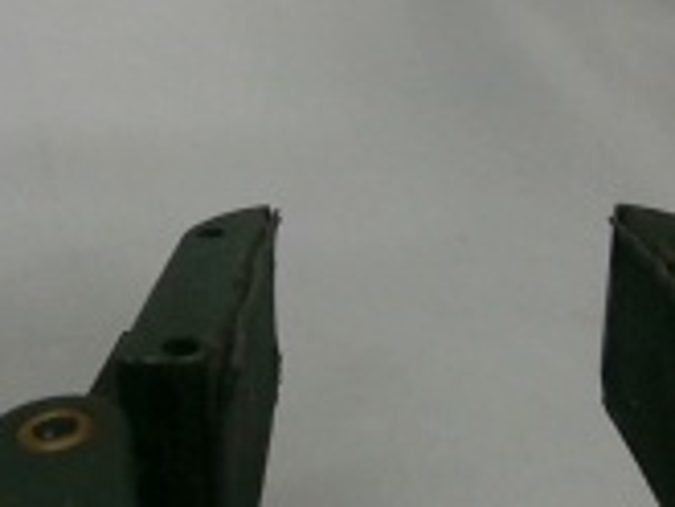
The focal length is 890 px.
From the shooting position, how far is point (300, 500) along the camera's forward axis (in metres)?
0.146

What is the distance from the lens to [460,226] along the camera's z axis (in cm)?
19.5

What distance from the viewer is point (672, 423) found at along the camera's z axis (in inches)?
3.33

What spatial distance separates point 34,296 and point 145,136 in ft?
0.140

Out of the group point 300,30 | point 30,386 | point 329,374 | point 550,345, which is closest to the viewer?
point 30,386

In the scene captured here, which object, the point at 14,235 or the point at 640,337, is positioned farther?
the point at 14,235

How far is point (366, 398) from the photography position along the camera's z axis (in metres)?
0.162

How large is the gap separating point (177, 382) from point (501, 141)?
15.9 cm

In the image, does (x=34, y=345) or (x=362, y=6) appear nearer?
(x=34, y=345)

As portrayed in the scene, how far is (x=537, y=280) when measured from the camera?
0.637 ft

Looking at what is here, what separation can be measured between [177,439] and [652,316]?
0.048 meters

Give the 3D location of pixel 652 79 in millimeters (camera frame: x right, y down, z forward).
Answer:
(94, -52, 259)

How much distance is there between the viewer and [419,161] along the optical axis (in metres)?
0.202

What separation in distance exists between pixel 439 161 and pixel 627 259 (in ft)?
0.369

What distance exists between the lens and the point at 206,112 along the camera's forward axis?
187 millimetres

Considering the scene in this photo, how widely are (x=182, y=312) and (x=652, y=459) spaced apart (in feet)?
0.161

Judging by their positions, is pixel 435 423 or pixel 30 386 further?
pixel 435 423

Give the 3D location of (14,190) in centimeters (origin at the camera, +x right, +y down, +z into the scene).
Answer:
(-5.7, -1.1, 16.0)

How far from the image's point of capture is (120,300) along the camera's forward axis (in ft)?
0.509

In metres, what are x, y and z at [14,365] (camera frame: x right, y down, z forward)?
(-0.050, 0.018, 0.142)

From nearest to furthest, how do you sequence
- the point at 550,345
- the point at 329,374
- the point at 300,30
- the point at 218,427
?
the point at 218,427, the point at 329,374, the point at 550,345, the point at 300,30

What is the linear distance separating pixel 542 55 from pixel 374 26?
0.052 meters

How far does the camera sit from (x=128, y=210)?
16.6 centimetres
